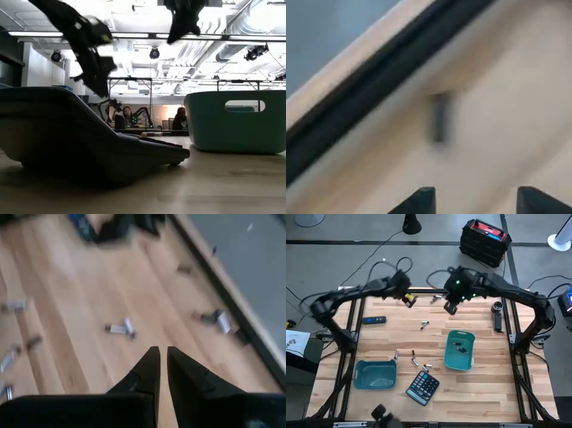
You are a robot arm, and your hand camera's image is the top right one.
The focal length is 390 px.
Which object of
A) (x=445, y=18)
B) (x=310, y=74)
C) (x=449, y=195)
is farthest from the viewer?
(x=310, y=74)

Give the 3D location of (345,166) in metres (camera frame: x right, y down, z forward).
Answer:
(-0.051, 0.037, 0.239)

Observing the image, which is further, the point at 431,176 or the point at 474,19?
the point at 474,19

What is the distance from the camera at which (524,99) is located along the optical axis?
0.241 metres

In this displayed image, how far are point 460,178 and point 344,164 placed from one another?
72mm

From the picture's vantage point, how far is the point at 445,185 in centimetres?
23.0

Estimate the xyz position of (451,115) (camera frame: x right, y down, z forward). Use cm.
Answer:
(1.4, 0.6, 24.3)

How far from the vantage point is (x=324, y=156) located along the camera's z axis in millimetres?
242

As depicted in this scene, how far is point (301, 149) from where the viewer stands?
235mm

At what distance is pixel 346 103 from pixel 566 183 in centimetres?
14.1

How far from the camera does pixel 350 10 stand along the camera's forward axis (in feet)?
4.198

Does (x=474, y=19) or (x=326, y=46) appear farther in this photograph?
(x=326, y=46)

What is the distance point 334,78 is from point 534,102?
0.410ft

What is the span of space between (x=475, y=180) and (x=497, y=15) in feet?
0.361

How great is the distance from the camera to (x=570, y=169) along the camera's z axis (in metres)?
0.226

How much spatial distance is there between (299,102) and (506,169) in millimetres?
133

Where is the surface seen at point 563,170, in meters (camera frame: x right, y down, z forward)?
(0.080, 0.038, 0.226)

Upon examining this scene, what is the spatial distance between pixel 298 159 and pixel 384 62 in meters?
0.079

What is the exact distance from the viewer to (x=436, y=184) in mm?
231

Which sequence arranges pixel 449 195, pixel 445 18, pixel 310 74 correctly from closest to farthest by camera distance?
pixel 449 195 < pixel 445 18 < pixel 310 74

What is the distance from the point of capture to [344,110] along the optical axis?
23.9 centimetres

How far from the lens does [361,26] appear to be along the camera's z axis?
49.46 inches

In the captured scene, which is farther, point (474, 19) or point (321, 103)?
point (474, 19)
